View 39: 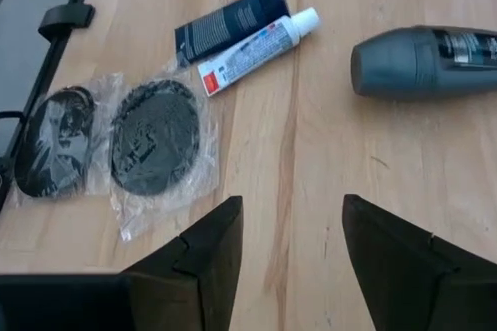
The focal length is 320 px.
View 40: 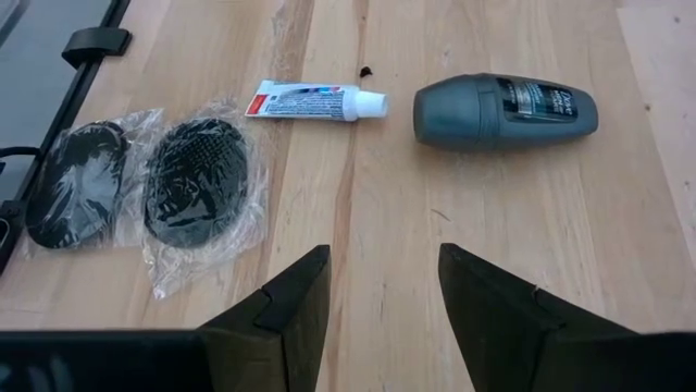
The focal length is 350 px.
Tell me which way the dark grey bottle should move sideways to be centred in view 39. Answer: left
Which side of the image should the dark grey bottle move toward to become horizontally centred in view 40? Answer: left
